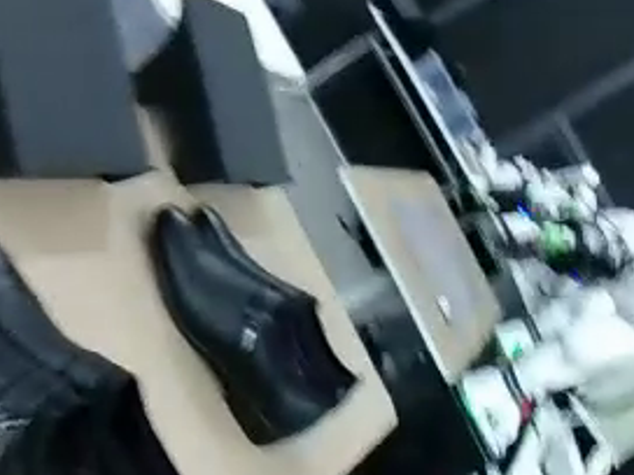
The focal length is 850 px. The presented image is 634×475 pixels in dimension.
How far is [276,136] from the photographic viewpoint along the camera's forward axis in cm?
115.8

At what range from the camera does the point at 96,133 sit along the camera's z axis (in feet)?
2.40

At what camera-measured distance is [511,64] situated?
5029 mm

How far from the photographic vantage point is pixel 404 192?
2648 millimetres

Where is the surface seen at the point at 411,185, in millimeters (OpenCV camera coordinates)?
(314, -174, 2791)

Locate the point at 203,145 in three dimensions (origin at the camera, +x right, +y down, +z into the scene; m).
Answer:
(-0.133, -0.110, 0.991)

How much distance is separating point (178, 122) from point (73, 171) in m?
0.31

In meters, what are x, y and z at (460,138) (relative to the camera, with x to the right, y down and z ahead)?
(0.858, -0.593, 4.986)

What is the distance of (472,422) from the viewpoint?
2.10 meters

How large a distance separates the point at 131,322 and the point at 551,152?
4529mm

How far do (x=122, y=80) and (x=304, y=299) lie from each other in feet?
0.98

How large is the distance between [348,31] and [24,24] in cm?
502.0

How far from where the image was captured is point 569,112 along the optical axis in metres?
4.90

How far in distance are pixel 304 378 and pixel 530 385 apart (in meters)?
1.41

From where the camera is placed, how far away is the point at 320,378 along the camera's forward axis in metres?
0.86

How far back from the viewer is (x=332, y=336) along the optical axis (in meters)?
1.20

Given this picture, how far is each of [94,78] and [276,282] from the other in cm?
29.5

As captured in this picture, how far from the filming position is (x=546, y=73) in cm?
494.4
